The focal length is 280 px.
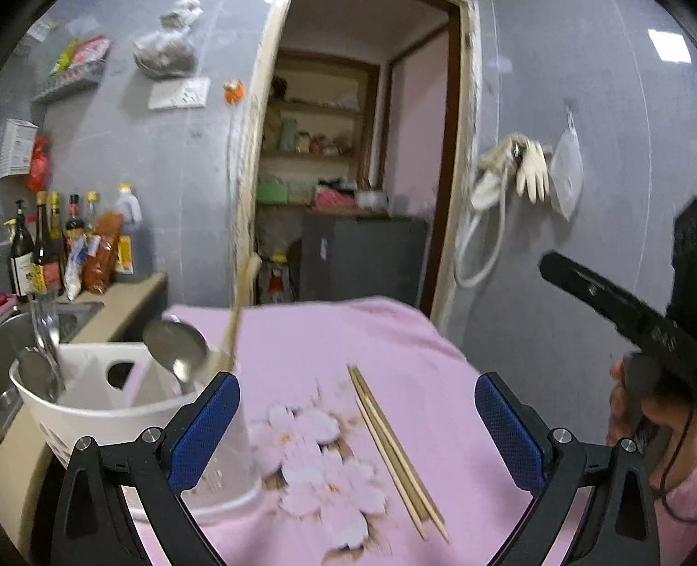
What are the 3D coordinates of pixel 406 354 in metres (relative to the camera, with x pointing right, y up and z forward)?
(0.087, -0.107, 0.405)

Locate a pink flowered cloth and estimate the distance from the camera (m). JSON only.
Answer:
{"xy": [335, 352], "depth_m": 0.399}

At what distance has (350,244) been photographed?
121.1 cm

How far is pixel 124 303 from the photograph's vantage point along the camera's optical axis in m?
0.457

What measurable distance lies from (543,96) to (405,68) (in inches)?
47.75

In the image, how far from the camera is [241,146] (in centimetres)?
65.0

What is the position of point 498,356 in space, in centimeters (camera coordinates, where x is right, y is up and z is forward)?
(54.1, -26.1, 88.7)

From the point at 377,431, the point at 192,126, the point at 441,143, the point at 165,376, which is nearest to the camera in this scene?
the point at 165,376

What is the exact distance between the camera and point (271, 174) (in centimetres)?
189.9

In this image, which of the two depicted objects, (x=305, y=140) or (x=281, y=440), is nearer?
(x=281, y=440)

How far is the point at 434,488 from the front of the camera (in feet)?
0.631

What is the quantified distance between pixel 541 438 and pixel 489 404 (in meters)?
0.030

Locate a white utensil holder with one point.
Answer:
(101, 412)

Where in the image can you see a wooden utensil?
(241,298)

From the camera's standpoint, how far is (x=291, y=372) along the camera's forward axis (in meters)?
0.344

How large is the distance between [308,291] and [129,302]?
1101 millimetres

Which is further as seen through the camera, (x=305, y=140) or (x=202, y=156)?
(x=305, y=140)

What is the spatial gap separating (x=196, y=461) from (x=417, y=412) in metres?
0.280

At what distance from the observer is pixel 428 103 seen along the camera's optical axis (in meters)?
1.281

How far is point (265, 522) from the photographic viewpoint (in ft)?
0.486
